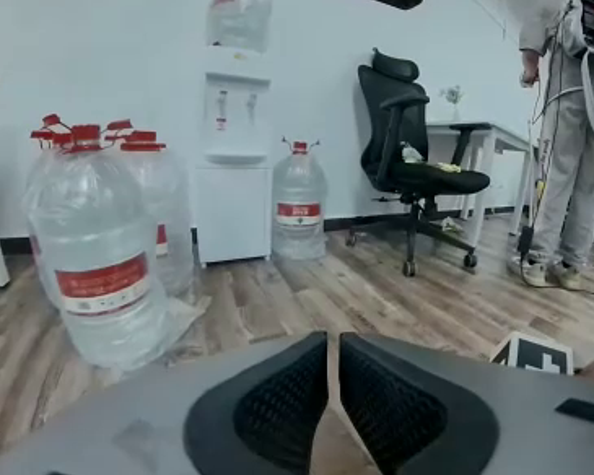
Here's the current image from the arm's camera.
(1) Which sits in front relative to the camera, the surface at (157, 327) or the surface at (503, 165)?
Solution: The surface at (157, 327)
(2) Are the camera and the surface at (394, 59) less than 600 millimeters apart? Answer yes or no.
Solution: No
(3) Where along the depth axis is the surface at (353, 47), counting from the camera? Answer in mm. No need to be exact.
Solution: 1132 millimeters
(4) I'm trying to tell which is farther from the camera, the surface at (497, 46) or the surface at (137, 213).
Solution: The surface at (497, 46)
(5) How far does the surface at (137, 213) sit from the surface at (503, 165)? Answer in mm. No need to be exact.
Solution: 3231 millimeters
